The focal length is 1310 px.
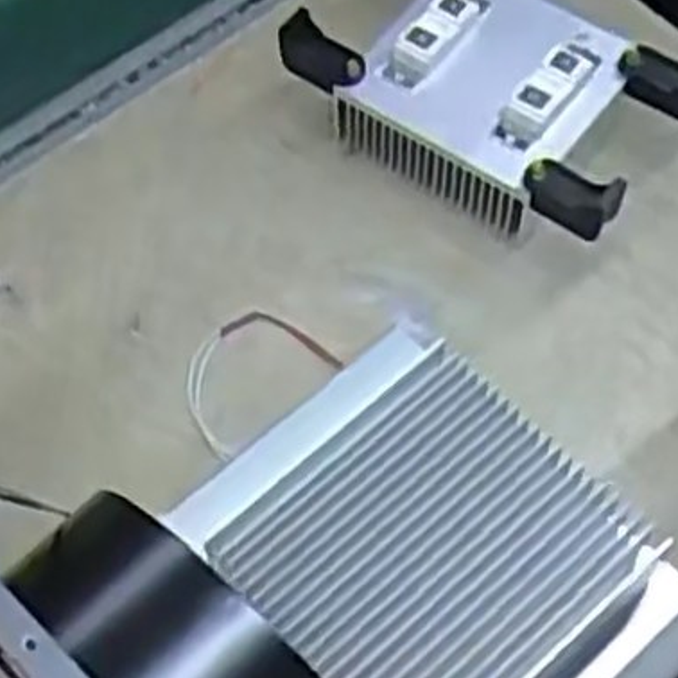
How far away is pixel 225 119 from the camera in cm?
90.5

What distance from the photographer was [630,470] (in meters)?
0.779

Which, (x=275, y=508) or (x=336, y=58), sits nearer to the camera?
(x=275, y=508)

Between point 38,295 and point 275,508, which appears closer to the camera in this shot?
point 275,508

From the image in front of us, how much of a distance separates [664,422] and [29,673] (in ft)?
1.471

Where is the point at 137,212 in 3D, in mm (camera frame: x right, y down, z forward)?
(-134, -84, 864)

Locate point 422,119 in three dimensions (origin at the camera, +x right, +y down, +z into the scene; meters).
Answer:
(0.053, -0.139, 0.831)

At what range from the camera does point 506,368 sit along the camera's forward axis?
2.706 ft

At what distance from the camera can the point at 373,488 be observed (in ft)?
2.161

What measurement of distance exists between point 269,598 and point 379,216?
0.318m

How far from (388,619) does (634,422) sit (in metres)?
0.244

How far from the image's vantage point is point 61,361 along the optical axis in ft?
2.682

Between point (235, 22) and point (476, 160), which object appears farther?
point (235, 22)

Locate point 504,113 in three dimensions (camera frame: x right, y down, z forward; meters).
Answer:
(0.103, -0.140, 0.820)

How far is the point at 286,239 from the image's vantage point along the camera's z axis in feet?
2.832

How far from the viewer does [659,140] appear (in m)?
0.886

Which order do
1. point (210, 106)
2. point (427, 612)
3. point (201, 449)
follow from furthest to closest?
point (210, 106), point (201, 449), point (427, 612)

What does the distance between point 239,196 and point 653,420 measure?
0.994ft

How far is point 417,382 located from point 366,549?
0.297ft

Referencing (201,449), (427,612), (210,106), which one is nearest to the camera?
(427,612)

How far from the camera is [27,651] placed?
0.471 metres

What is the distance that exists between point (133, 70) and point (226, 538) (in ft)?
1.367

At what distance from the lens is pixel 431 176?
85.7 cm
